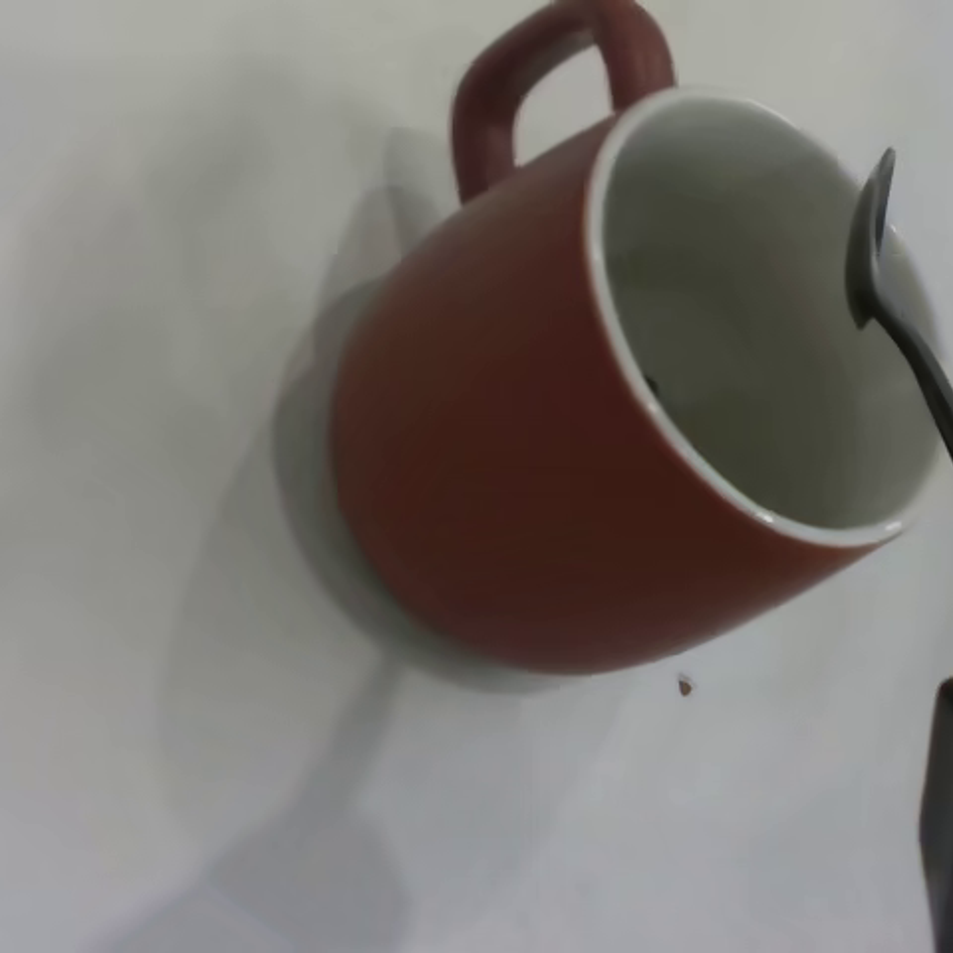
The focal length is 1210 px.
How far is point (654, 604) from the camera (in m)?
0.206
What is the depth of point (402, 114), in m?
0.284
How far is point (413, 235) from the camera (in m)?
0.275
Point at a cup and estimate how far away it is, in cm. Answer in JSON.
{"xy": [620, 425], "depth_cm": 18.1}
